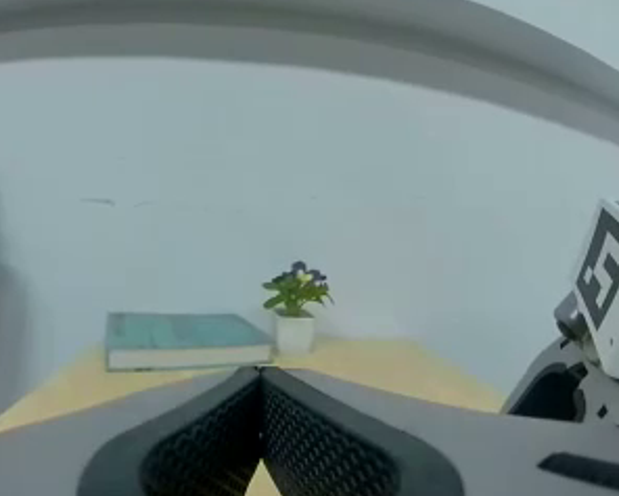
Tell me which of the spot at pixel <214, 17> and the spot at pixel <134, 319> is more distant from the lens. Answer: The spot at pixel <214, 17>, by depth.
which is deeper the spot at pixel <256, 107> or the spot at pixel <116, 352> Answer: The spot at pixel <256, 107> is further.
For this image, determine the depth of the spot at pixel <371, 356>. In cm, please. Answer: The camera is 57.3 cm from the spot at pixel <371, 356>.
What's the camera depth reading for the spot at pixel <34, 76>, in cm? Answer: Estimated at 50.5 cm.
From the camera, how far is the spot at pixel <176, 72>, in cm? Answer: Close to 58.2 cm.
Estimate the true distance between the spot at pixel <34, 76> and the spot at pixel <176, 72>. In cm, please. Answer: roughly 36.6 cm
